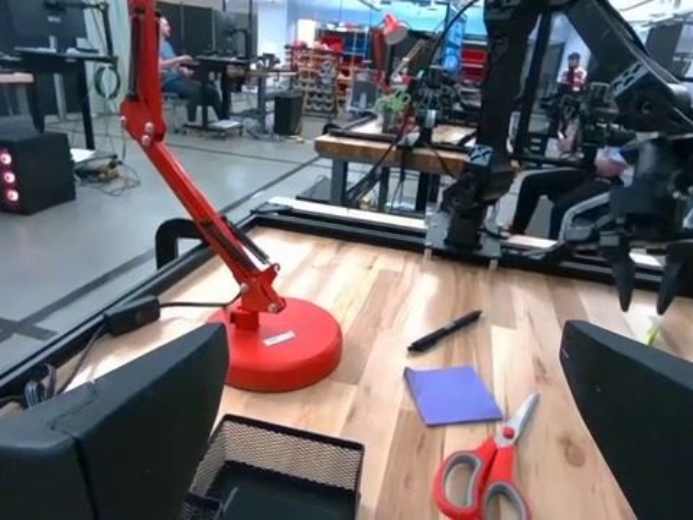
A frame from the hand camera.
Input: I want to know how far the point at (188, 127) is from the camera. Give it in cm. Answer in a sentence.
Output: The point at (188, 127) appears at a camera distance of 535.2 cm.
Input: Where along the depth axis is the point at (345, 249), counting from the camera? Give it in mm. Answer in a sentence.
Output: The camera is separated from the point at (345, 249) by 791 mm.
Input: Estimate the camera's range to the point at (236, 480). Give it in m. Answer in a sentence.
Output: In this image, the depth of the point at (236, 480) is roughly 0.349 m.
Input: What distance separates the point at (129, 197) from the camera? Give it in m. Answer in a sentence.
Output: From the viewpoint of this photo, the point at (129, 197) is 3.623 m away.
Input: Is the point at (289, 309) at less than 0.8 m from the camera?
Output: yes
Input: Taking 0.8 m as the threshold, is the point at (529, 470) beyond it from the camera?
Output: no
